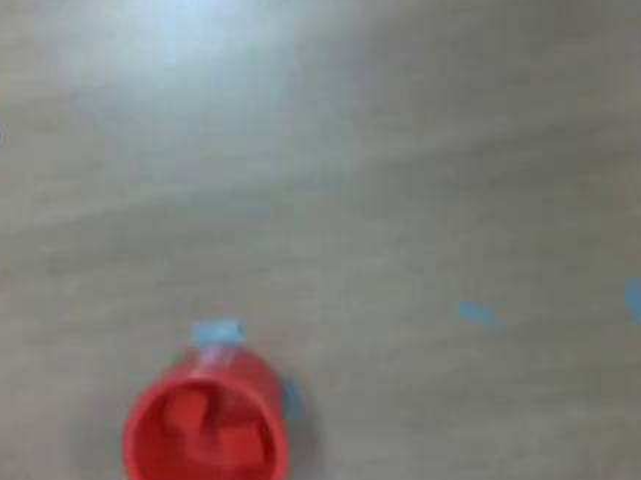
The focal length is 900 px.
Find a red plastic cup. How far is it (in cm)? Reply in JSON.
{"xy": [206, 446], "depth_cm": 58.3}
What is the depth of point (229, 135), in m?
0.554
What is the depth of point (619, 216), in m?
0.532
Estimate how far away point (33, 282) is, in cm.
58.7
